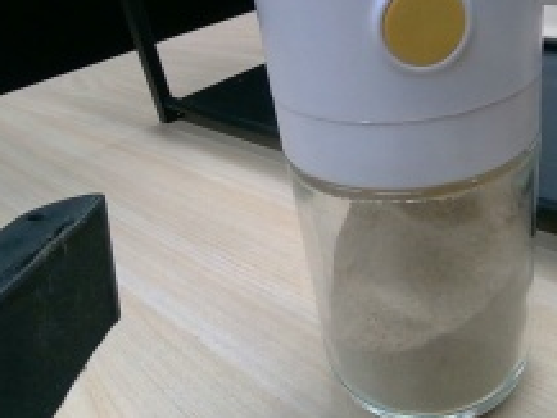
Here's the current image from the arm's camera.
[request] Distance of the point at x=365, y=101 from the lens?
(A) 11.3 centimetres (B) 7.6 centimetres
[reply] A
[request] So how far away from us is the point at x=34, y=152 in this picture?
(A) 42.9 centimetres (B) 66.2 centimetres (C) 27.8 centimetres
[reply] A
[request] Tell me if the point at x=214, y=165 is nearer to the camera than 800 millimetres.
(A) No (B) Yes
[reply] B
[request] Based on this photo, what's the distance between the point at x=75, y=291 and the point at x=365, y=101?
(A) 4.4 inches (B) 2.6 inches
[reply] B
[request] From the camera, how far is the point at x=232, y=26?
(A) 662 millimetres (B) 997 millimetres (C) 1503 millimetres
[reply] A
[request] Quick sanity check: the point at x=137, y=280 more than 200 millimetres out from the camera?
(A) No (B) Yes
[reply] B
